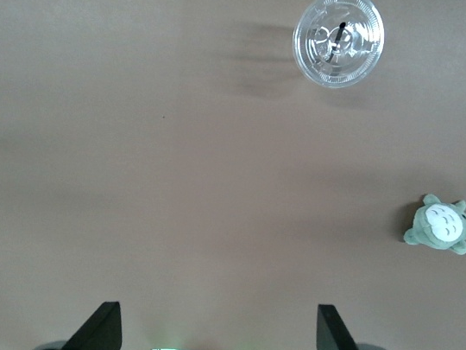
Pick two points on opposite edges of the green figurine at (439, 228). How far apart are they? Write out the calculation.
Actual size ≈ 7.5 cm
Endpoints: (436, 248), (445, 203)
Size in the image = √((445 − 436)² + (248 − 203)²) = 46 px
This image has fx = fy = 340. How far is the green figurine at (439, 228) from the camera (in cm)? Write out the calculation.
Depth = focal length × actual size ÷ size in the image = 340 × 7.5 ÷ 46 = 55.4 cm
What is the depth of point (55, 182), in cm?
55.5
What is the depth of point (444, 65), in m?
0.51
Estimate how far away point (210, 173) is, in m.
0.56
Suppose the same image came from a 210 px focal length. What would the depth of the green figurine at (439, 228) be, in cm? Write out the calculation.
Depth = focal length × actual size ÷ size in the image = 210 × 7.5 ÷ 46 = 34.2 cm
